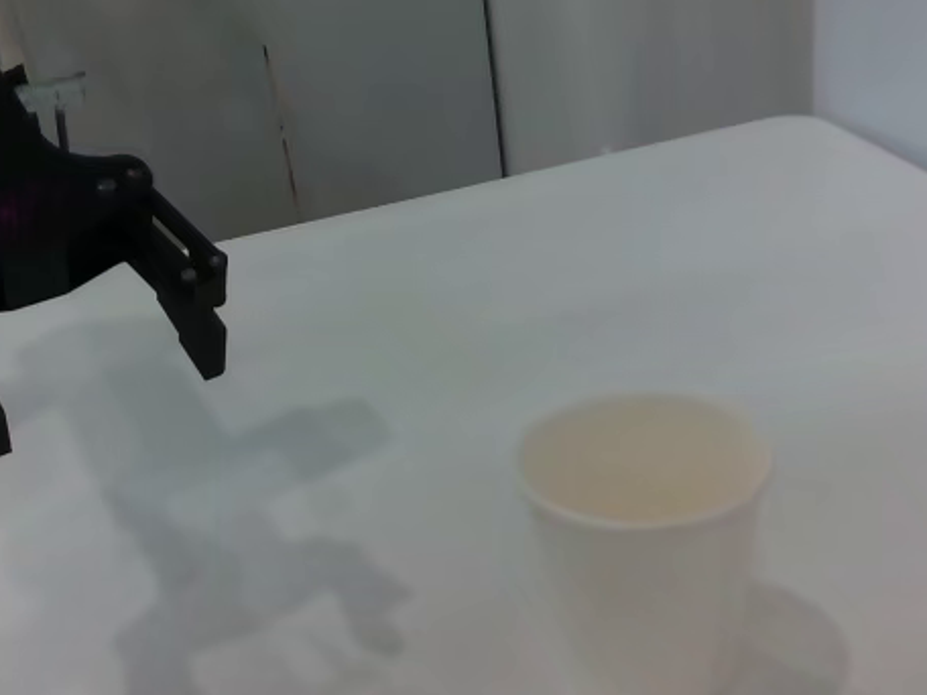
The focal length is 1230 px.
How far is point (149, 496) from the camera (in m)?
0.53
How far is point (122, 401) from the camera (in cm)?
61.2
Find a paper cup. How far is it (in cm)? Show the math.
Location: (643, 484)
Opposite edges: (543, 578), (754, 533)
Size in pixels = sqrt((754 - 543)^2 + (578 - 533)^2) = 216 px
True size: about 6.3 cm
Depth = focal length * true size / size in pixels = 1230 * 6.3 / 216 = 35.9 cm
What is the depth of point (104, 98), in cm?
195.9
